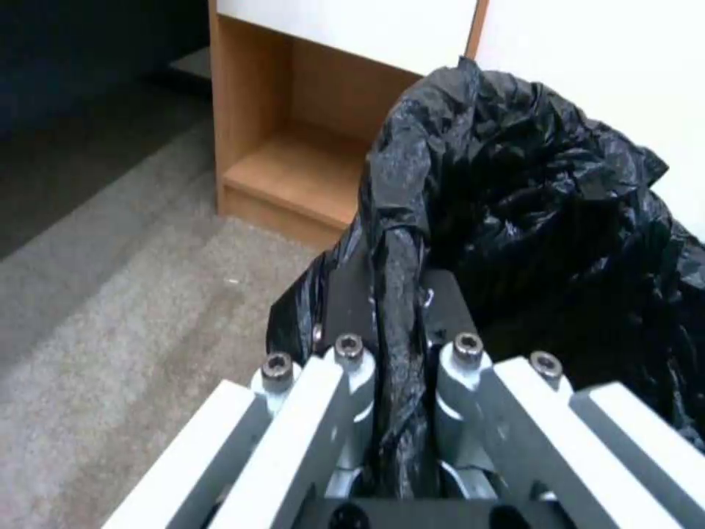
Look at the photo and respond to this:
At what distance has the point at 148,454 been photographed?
0.399 meters

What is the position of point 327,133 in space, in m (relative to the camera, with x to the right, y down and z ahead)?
(-0.057, -0.232, 0.853)

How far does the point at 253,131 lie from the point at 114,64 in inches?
10.26

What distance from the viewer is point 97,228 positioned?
24.20 inches

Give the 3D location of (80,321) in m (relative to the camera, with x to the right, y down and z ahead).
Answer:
(-0.378, 0.060, 0.494)

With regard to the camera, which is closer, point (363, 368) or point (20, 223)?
point (363, 368)

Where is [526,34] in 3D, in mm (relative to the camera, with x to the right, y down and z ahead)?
(222, -219, 452)

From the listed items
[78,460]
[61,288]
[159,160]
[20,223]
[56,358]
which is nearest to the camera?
[78,460]

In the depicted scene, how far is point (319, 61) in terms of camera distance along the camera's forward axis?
0.830 m

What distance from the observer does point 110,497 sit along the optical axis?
1.199ft

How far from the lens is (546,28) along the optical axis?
1.457 feet

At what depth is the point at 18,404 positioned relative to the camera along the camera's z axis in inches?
16.14

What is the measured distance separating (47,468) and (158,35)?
0.482m

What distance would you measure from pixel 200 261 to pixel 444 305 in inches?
22.56

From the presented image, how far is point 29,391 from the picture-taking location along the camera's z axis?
421 mm

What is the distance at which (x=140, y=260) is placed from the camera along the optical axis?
584 mm

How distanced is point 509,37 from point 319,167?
39.4 centimetres

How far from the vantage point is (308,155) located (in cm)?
76.5

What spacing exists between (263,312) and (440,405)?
0.494 meters

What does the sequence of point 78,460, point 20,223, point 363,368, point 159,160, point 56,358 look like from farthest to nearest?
1. point 159,160
2. point 20,223
3. point 56,358
4. point 78,460
5. point 363,368

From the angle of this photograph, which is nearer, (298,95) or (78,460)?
(78,460)

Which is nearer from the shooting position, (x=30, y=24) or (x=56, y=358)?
(x=30, y=24)

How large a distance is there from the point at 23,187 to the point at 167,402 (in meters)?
0.493
